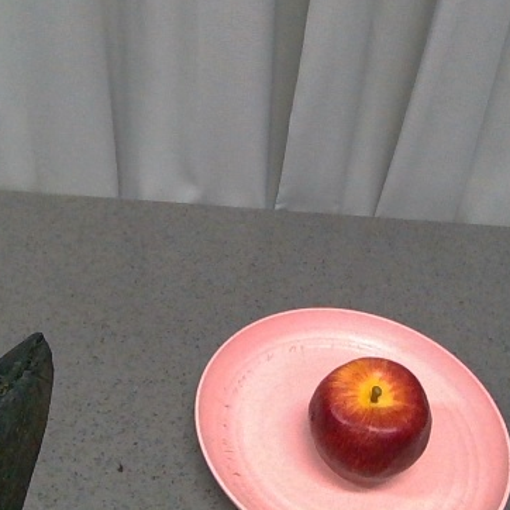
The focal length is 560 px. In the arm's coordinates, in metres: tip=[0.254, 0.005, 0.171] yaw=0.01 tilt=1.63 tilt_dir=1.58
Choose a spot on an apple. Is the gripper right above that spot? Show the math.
Apple: pixel (371, 419)
Spot straight below the gripper: below the image
Error right in the image ≈ 0.086 m
Error up in the image ≈ 0.185 m
Image right, in the arm's axes = (cos(yaw), sin(yaw)) = (cos(0.01), sin(0.01)) = (1.000, 0.010)
Image up, in the arm's axes = (-sin(yaw), cos(yaw)) = (-0.010, 1.000)
Move = error right × image right + error up × image up = 0.086 × (1.000, 0.010) + 0.185 × (-0.010, 1.000) = (0.084, 0.186) m
New position = tip + move = (0.254, 0.005) + (0.084, 0.186) = (0.338, 0.191) m
Length of the move = √(0.084² + 0.186²) = 0.204 m
Lined up (within 0.02 m)? 0.204 ≥ 0.02, so no
